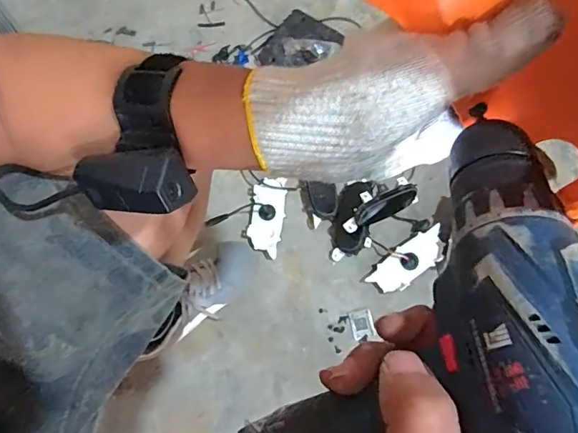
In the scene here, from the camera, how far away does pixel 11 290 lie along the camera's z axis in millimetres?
345

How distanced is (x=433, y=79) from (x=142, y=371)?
69.0 centimetres

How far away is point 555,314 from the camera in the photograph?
0.15m

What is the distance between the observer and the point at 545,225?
0.587ft

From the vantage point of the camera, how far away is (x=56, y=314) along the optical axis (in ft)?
1.19

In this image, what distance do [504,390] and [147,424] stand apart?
2.292 ft

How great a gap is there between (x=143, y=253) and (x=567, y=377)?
0.31 metres

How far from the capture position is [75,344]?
0.39 metres

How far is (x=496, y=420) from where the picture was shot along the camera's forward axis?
15.0cm

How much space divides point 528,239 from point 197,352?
65.8 centimetres

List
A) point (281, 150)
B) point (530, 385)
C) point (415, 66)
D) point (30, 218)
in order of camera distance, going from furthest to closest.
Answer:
point (30, 218)
point (281, 150)
point (415, 66)
point (530, 385)

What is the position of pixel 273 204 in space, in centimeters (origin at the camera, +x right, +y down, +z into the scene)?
(-2.8, -2.1, 81.1)

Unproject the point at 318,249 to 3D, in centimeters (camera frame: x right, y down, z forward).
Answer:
(5.0, 5.7, 79.6)

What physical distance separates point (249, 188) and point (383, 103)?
0.61 meters

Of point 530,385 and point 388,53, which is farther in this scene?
point 388,53

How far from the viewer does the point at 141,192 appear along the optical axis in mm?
243

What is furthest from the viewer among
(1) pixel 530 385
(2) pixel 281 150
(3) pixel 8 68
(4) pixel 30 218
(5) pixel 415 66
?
(4) pixel 30 218

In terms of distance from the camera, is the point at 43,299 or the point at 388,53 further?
the point at 43,299

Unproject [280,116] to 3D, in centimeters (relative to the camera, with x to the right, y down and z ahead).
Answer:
(-0.4, -5.2, 24.1)

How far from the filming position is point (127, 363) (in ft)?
1.48

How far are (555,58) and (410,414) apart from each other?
18.3cm

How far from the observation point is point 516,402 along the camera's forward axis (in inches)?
5.77
